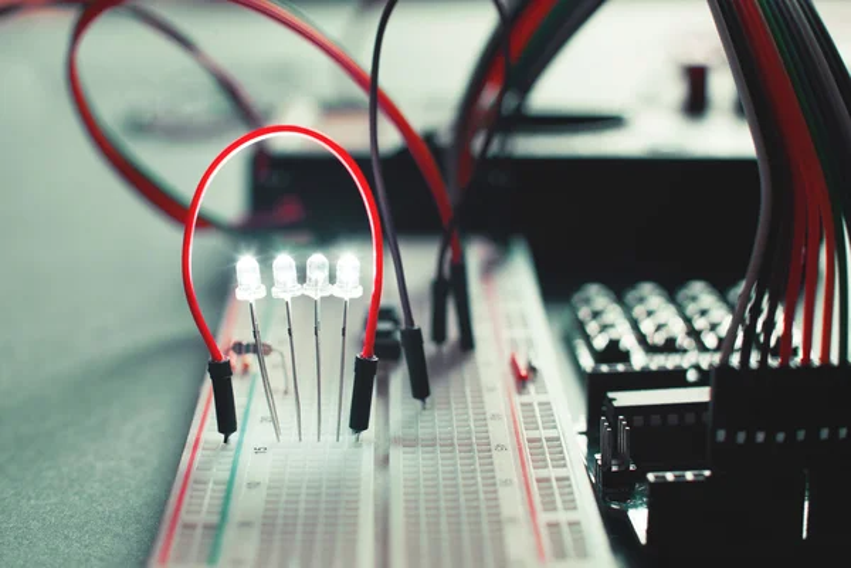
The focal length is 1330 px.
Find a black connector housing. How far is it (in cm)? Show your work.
Pixel: (724, 514)
Opposite edges: (647, 517), (803, 510)
Size in pixels = sqrt((803 - 647)**2 + (517 - 510)**2) = 156 px
Real size ~ 2.1 cm
Distance = focal length * real size / size in pixels = 1330 * 2.1 / 156 = 17.9 cm
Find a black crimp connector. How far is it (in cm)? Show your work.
Pixel: (461, 304)
Opposite edges: (457, 263), (468, 350)
Size in pixels = sqrt((468 - 457)**2 + (350 - 263)**2) = 88 px
Real size ~ 1.5 cm
Distance = focal length * real size / size in pixels = 1330 * 1.5 / 88 = 22.7 cm
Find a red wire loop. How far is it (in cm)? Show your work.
Pixel: (359, 185)
Opposite edges: (183, 242), (376, 213)
Size in pixels = sqrt((376 - 183)**2 + (242 - 213)**2) = 195 px
Real size ~ 2.7 cm
Distance = focal length * real size / size in pixels = 1330 * 2.7 / 195 = 18.4 cm
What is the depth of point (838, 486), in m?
0.18
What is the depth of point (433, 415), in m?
0.20
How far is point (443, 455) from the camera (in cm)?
19.2
